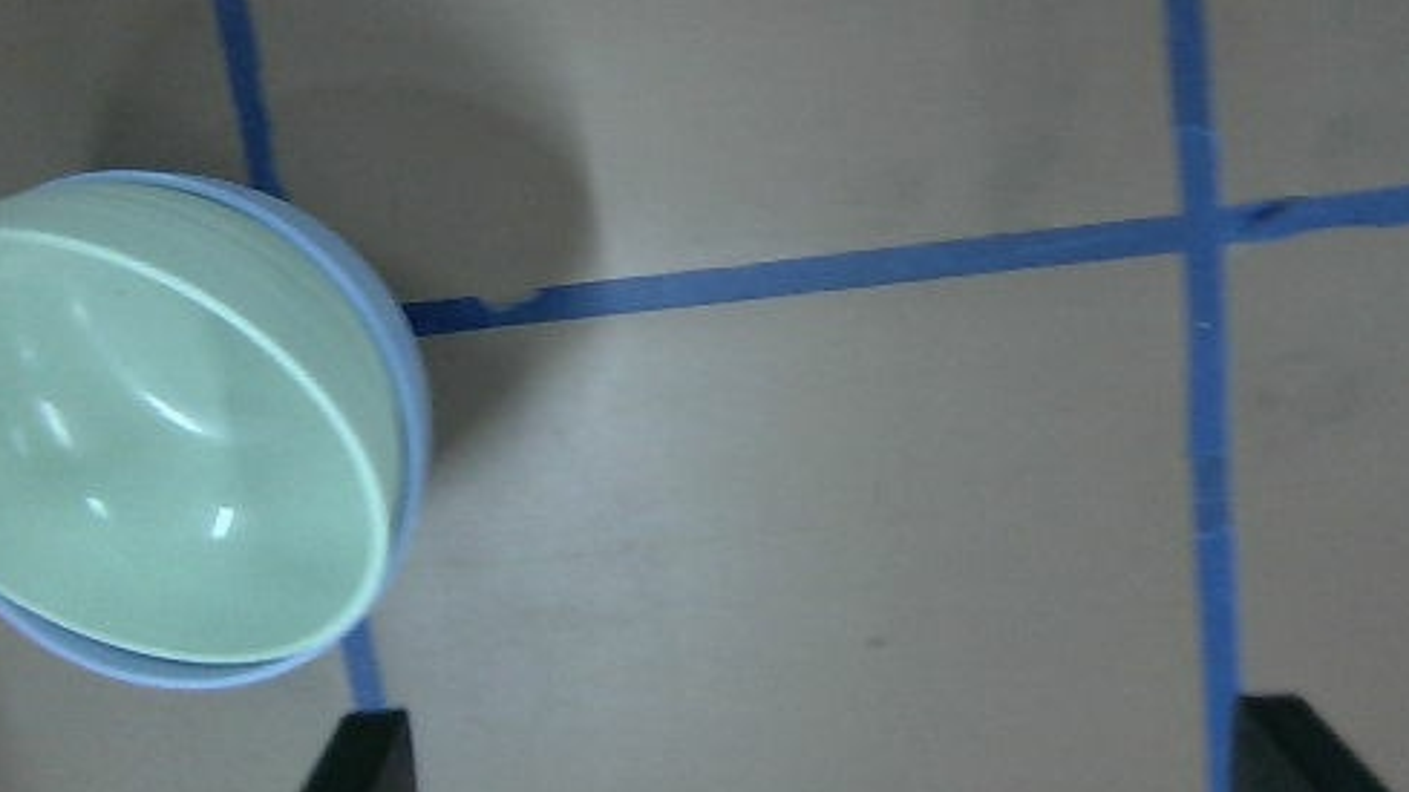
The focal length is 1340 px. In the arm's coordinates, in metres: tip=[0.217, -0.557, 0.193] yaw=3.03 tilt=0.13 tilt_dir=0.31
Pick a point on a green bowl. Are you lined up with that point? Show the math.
Green bowl: at (105, 387)
Spot straight below the gripper: (852, 342)
Offset right in the picture ≈ -0.197 m
Offset up in the picture ≈ -0.007 m
Picture right, in the arm's axes = (cos(yaw), sin(yaw)) = (cos(3.03), sin(3.03)) = (-0.994, 0.111)
Picture up, in the arm's axes = (-sin(yaw), cos(yaw)) = (-0.111, -0.994)
Move = offset right × picture right + offset up × picture up = -0.197 × (-0.994, 0.111) + (-0.007) × (-0.111, -0.994) = (0.197, -0.015) m
Goal = tip + move = (0.217, -0.557) + (0.197, -0.015) = (0.414, -0.572) m
Length of the move = √(0.197² + (-0.015)²) = 0.198 m
Lined up (within 0.02 m)? 0.198 ≥ 0.02, so no
